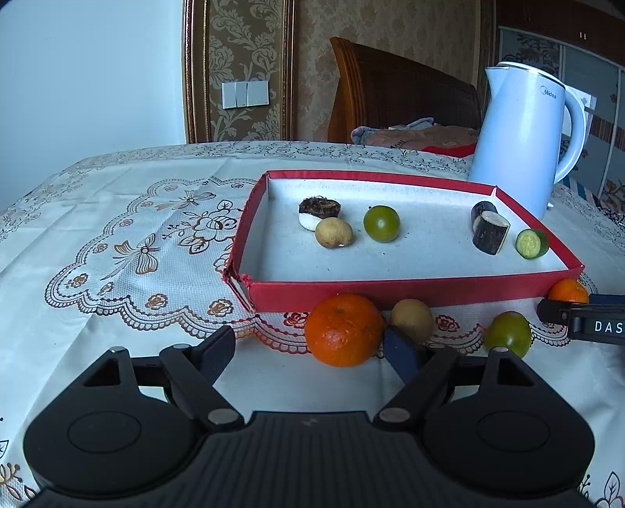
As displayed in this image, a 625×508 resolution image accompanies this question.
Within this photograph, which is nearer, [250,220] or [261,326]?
[261,326]

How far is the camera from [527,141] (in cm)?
30.8

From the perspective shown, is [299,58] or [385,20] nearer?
[299,58]

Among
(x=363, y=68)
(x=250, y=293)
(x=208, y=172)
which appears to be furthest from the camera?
(x=363, y=68)

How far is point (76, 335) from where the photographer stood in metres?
0.156

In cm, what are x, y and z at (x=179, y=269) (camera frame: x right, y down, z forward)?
(-10.9, 0.7, 22.9)

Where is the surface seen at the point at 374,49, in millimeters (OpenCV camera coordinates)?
(311, -1010, 1111)

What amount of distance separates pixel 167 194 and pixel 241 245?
8.67 inches

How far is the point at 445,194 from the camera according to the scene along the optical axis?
1.117 ft

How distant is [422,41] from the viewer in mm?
1351

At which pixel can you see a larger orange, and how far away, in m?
(344, 330), 0.149 m

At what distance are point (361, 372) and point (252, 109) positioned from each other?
97.1 centimetres

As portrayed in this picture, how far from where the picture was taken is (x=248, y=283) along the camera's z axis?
0.553ft

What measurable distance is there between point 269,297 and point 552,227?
44.4 cm

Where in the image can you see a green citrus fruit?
[508,338]

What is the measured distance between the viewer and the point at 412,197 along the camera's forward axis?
341 mm

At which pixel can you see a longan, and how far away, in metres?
[412, 319], 0.166 metres

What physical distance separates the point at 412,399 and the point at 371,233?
0.207 meters

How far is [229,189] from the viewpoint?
371mm

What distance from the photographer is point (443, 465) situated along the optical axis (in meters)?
0.042
